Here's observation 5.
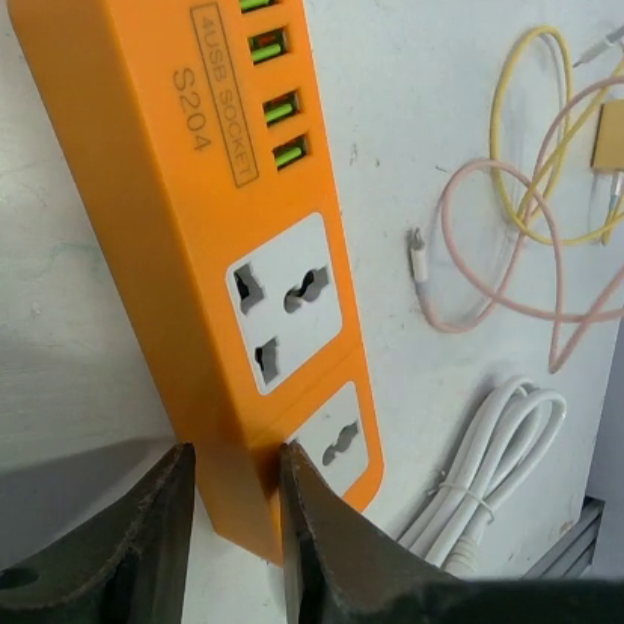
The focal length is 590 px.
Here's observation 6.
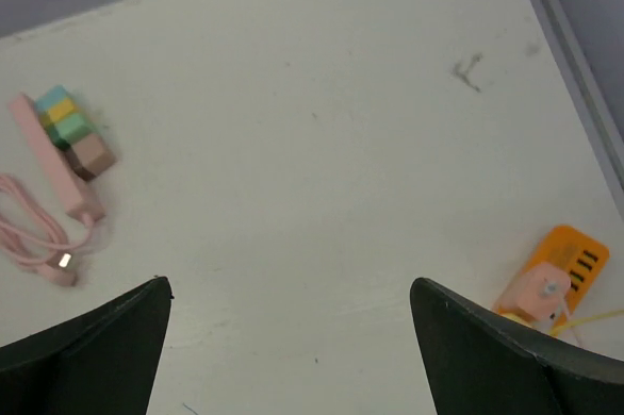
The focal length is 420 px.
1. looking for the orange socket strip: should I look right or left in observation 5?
left
